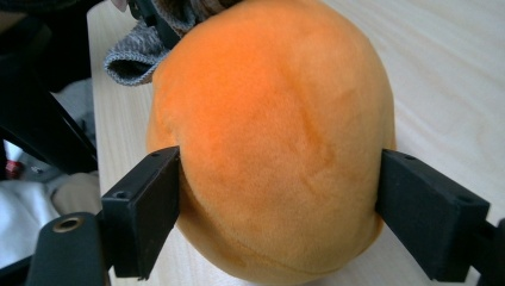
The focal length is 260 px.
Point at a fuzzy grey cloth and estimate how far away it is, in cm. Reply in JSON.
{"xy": [133, 57], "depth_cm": 13.7}
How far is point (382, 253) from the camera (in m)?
0.135
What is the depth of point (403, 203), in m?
0.077
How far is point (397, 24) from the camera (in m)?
0.227
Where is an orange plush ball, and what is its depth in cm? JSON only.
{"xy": [272, 104], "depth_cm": 8.6}
